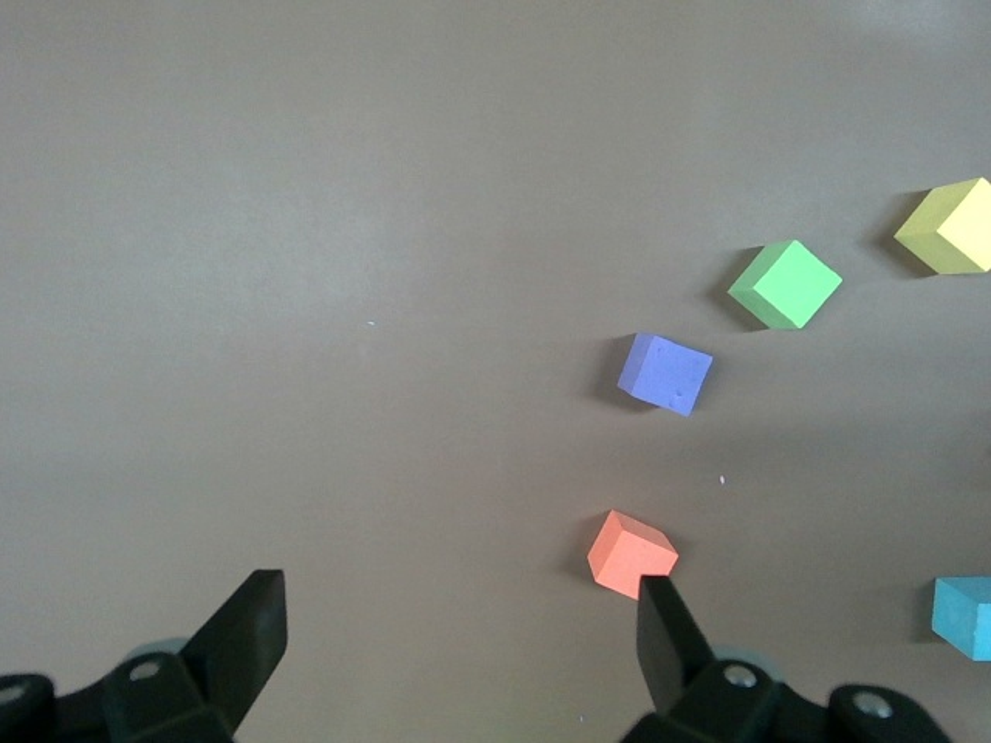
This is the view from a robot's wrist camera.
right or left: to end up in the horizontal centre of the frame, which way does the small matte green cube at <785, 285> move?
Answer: left
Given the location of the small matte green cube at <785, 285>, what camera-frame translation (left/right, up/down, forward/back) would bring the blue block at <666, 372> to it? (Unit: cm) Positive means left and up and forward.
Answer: -10.9, 8.0, -0.6
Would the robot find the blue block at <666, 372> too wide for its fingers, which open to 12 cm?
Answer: No.
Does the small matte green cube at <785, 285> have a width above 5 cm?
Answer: Yes.
